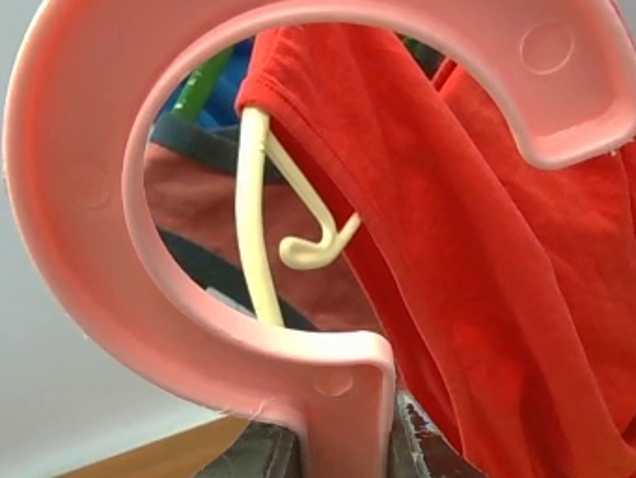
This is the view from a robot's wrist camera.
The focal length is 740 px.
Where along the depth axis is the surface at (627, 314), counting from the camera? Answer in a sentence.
The z-distance from the camera to the surface at (627, 314) is 42.6 centimetres.
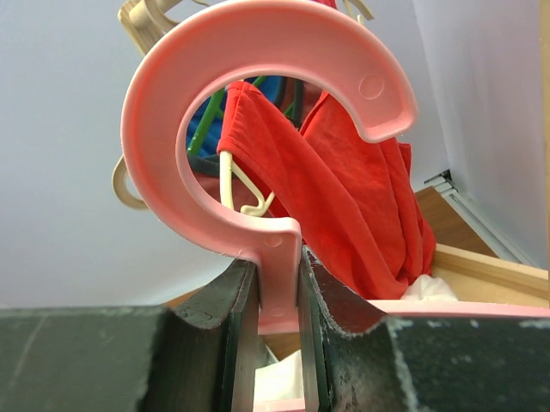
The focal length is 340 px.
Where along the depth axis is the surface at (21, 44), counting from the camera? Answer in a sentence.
The z-distance from the camera to the surface at (21, 44) is 59.8 centimetres.
